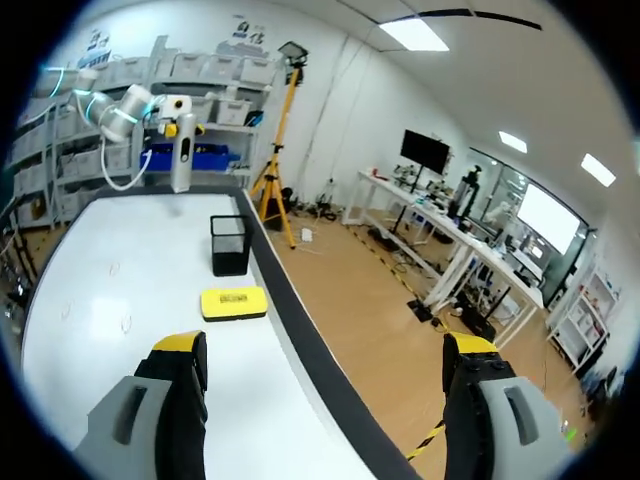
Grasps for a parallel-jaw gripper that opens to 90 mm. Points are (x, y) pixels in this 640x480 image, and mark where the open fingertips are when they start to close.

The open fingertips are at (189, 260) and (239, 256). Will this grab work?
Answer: No

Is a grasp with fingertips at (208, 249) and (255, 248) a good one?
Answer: Yes

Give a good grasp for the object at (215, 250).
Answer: [[208, 246], [255, 244]]

